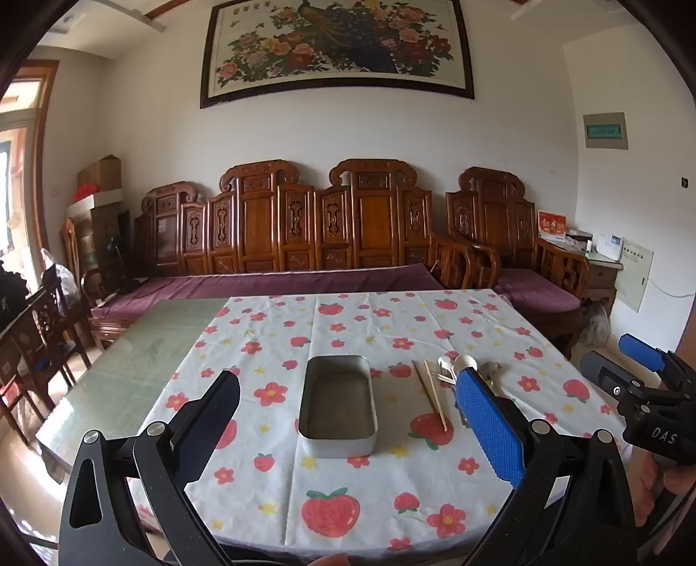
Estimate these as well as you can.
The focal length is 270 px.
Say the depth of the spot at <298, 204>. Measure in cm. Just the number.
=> 151
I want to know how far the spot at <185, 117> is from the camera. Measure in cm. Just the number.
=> 129
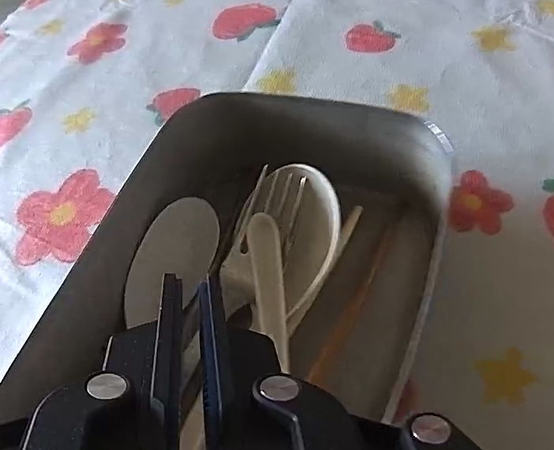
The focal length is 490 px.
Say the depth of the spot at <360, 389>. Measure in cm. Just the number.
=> 18
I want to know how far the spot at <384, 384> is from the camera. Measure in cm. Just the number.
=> 18
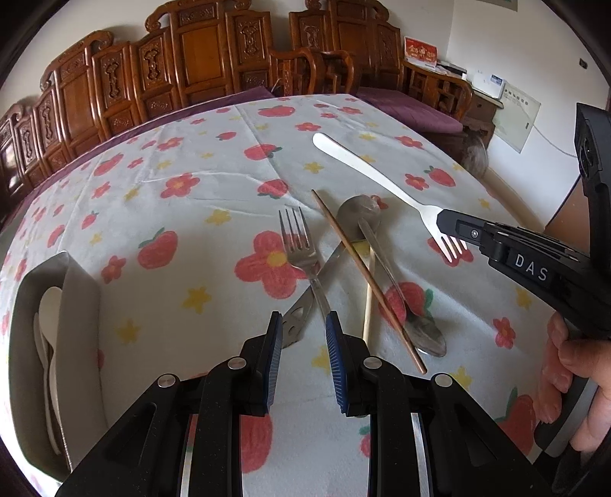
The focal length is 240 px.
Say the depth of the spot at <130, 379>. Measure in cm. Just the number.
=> 13
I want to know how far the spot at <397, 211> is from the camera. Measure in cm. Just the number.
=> 24
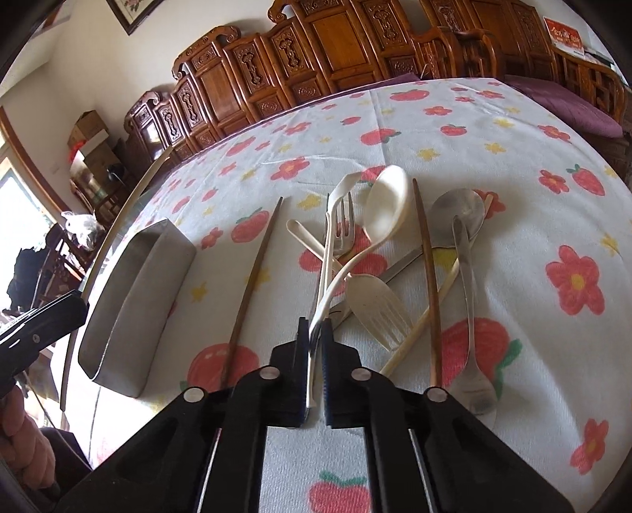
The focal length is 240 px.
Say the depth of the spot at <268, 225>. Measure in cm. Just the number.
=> 24
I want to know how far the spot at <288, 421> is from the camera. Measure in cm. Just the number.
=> 6
